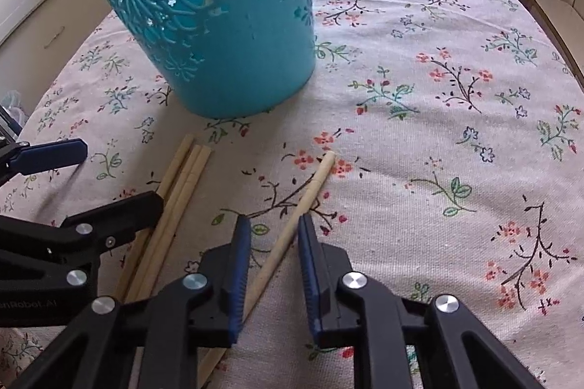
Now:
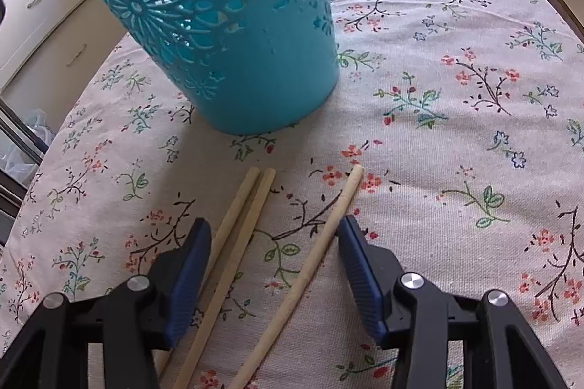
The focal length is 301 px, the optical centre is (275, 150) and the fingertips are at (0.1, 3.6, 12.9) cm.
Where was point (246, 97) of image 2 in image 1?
[224, 80]
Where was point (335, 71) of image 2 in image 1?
[312, 60]
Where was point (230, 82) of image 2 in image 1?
[210, 64]
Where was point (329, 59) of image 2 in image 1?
[306, 49]
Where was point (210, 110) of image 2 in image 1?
[187, 93]
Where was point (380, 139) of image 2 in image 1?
[352, 128]
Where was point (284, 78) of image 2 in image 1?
[262, 64]
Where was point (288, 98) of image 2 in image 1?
[264, 84]
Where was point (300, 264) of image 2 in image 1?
[270, 244]
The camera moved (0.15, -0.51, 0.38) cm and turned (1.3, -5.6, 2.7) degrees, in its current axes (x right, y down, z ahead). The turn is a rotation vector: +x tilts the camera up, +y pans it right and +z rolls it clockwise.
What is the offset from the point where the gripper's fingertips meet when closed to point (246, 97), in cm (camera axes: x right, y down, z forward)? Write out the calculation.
In image 1: (224, 80)
Lens distortion: small
Corrected for the turn = (224, 80) rotated by (-1.3, 5.6, -2.7) degrees = (251, 90)
Parallax in y = 90 - 97 = -7 px, too small to triangulate
Depth ≈ 14.9 cm
Right of the camera = (x - centre x) * depth / focal length = (246 - 275) * 14.9 / 301 = -1.4 cm
Down from the camera = (y - centre y) * depth / focal length = (97 - 150) * 14.9 / 301 = -2.6 cm
From the fingertips = (right, down, depth) - fingertips = (-1.4, -2.6, 14.9) - (0.1, 3.6, 12.9) = (-1.5, -6.2, 2.0) cm
Between the fingers? no
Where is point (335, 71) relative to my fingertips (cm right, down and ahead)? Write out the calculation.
In image 1: (312, 60)
Lens distortion: small
Corrected for the turn = (312, 60) rotated by (-1.3, 5.6, -2.7) degrees = (338, 64)
Parallax in y = 64 - 71 = -7 px, too small to triangulate
Depth ≈ 17.5 cm
Right of the camera ≈ 3.6 cm
Down from the camera ≈ -4.8 cm
From the fingertips = (right, down, depth) - fingertips = (3.6, -4.8, 17.5) - (0.1, 3.6, 12.9) = (3.5, -8.4, 4.6) cm
Between the fingers? no
